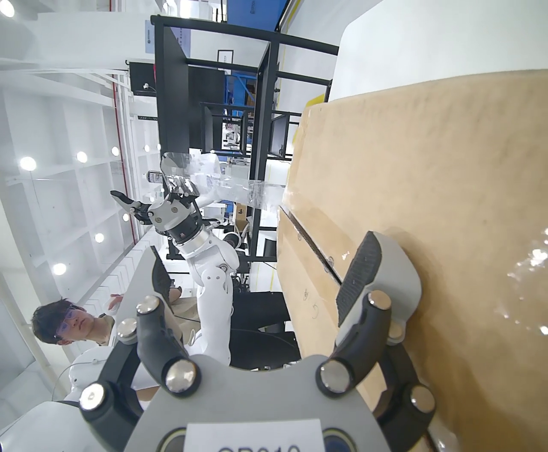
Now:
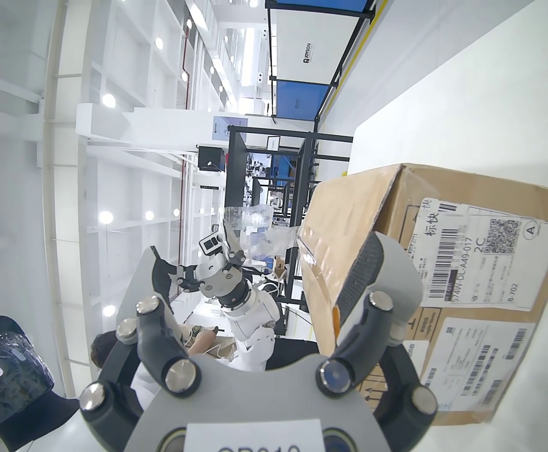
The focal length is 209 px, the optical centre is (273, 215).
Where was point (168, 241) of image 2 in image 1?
[112, 186]
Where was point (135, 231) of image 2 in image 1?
[68, 177]
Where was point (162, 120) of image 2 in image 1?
[76, 28]
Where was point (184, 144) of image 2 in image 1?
[109, 60]
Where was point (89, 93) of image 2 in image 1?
out of view
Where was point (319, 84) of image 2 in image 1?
out of view
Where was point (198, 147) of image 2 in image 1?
[128, 63]
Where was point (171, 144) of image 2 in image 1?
[92, 61]
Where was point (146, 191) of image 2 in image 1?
[71, 127]
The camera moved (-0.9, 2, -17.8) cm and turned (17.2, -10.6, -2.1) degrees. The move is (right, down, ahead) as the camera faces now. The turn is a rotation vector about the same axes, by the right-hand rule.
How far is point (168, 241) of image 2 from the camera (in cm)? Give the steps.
Same point in image 1: (112, 186)
Lens distortion: too large to triangulate
Depth by eye: about 540.8 cm
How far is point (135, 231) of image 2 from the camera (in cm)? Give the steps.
Same point in image 1: (68, 177)
Lens distortion: too large to triangulate
Depth by eye: about 439.6 cm
